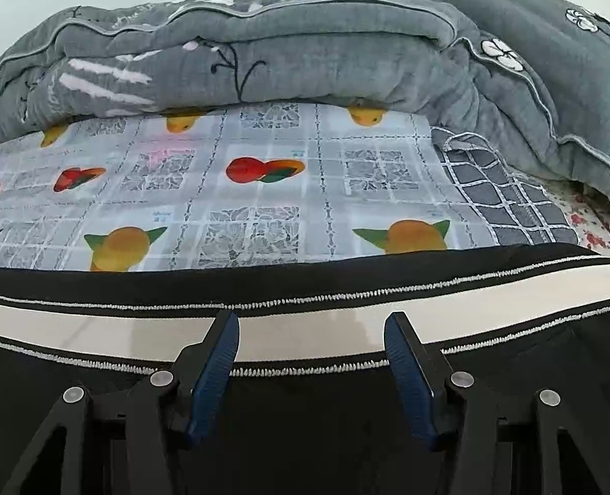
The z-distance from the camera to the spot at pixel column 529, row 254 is 7.0 inches.
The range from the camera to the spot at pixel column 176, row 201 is 11.1 inches.
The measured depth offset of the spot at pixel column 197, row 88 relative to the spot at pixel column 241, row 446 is 8.4 inches.
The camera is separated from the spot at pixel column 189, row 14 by 12.2 inches.
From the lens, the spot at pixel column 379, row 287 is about 7.2 inches away.
